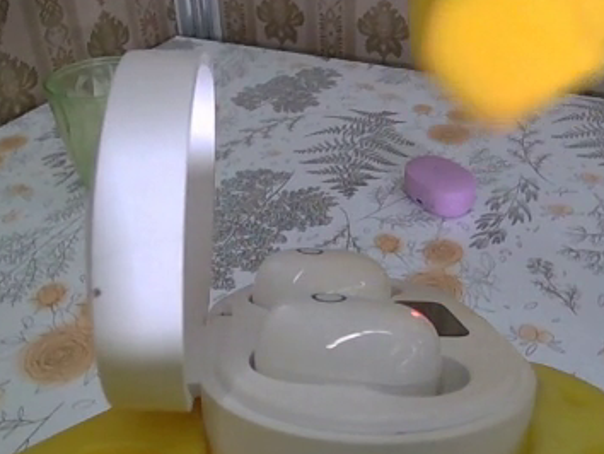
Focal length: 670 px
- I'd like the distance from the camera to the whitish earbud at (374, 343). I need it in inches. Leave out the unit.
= 2.8
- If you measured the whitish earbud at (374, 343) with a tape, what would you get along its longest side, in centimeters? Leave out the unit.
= 1.9
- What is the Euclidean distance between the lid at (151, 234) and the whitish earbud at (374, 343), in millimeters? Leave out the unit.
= 27
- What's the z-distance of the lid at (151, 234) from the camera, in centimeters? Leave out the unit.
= 5.6
